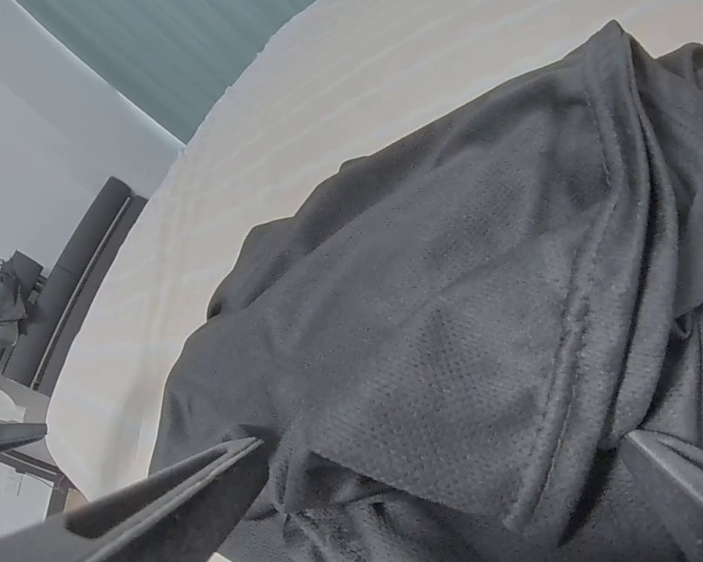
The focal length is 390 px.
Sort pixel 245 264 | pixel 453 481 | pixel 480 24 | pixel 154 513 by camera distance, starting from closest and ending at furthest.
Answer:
pixel 154 513, pixel 453 481, pixel 245 264, pixel 480 24

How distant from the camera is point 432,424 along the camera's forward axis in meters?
0.093

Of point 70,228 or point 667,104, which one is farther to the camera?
point 70,228

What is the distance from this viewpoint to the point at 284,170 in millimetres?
372

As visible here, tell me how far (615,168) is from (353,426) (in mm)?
96

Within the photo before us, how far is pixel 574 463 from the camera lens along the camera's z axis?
2.97 inches

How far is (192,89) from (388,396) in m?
2.400

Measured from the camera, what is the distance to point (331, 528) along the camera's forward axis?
0.396ft

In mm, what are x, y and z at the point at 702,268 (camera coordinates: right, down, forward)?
(87, -2, 74)

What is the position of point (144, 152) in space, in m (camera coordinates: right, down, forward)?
(-1.259, -0.733, 2.201)

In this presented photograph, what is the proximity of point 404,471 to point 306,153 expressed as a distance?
31.8cm

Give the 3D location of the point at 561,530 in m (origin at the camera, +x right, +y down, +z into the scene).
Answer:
(0.046, 0.060, 0.075)

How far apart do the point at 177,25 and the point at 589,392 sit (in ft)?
7.448

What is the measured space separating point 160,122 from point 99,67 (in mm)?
506

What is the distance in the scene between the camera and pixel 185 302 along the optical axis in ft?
1.242

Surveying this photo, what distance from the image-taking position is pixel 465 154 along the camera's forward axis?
0.144m

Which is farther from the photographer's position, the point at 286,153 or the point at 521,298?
the point at 286,153

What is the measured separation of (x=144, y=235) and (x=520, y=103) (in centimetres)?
78.7

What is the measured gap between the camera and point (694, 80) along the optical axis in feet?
0.314

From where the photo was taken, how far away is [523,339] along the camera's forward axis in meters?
0.089

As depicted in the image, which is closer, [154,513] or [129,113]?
[154,513]

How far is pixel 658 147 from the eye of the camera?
0.083 m

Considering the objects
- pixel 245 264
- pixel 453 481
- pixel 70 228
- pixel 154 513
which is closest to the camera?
pixel 154 513
